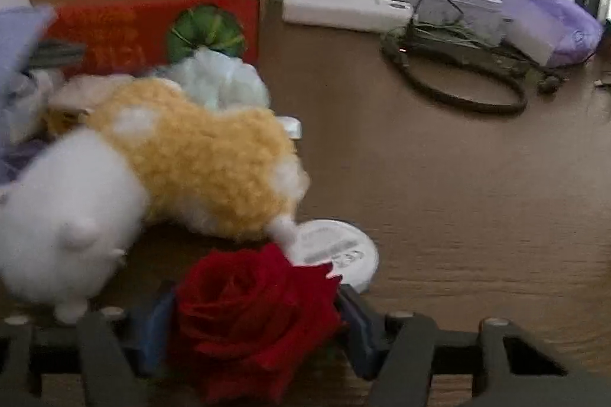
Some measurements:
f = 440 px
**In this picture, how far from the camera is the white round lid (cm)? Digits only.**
18.6

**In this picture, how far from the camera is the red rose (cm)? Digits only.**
11.5

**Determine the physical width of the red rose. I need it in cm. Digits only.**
4.4

